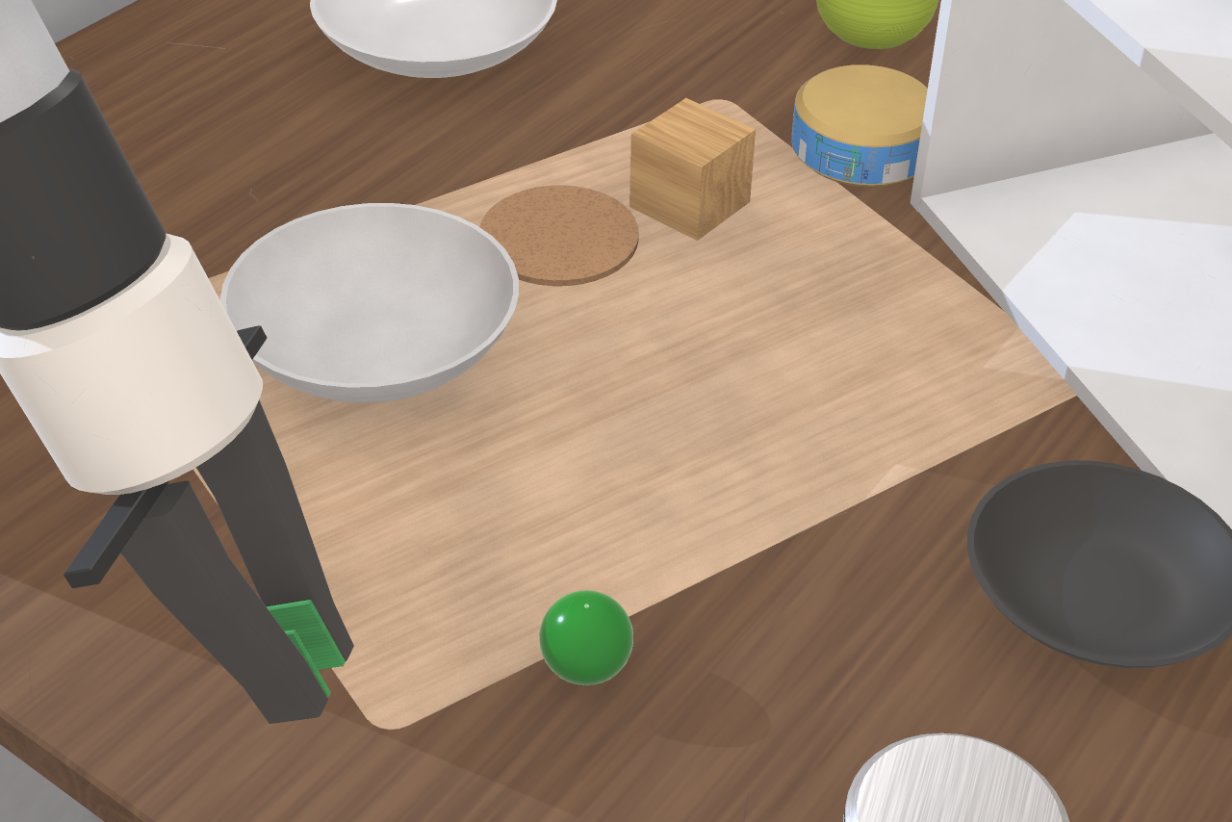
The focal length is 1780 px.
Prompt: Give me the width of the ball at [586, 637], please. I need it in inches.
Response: 1.5

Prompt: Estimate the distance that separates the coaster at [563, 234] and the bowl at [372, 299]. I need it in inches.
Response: 4.6

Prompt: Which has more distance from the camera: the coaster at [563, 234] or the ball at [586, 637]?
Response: coaster

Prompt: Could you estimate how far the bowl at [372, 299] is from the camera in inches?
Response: 37.0

